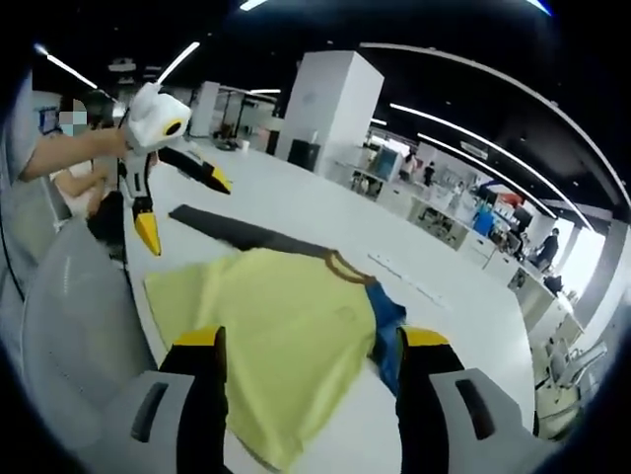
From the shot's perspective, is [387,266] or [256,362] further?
[387,266]

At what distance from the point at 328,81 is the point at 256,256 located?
10.361ft

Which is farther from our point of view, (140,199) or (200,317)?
(200,317)

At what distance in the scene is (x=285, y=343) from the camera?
11.14 inches

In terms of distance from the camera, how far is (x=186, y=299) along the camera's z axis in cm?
29.2

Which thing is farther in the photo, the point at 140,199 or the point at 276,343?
the point at 276,343

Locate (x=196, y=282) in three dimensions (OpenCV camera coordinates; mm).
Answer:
(-204, 80, 328)

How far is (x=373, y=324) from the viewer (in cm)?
35.9

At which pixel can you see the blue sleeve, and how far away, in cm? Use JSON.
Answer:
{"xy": [386, 331], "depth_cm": 33.4}

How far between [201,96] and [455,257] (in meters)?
8.556

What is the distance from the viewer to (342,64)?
7.399ft

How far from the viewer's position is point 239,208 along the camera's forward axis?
636mm

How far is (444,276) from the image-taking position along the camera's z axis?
62.2 centimetres

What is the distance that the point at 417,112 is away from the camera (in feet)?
12.975

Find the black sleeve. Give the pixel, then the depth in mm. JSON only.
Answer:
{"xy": [246, 235], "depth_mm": 517}

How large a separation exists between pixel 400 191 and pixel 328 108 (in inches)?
62.62

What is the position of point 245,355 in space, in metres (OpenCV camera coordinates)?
(-0.090, 0.160, 0.242)

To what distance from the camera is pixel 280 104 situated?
3.164 metres

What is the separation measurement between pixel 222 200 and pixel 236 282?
39.6cm
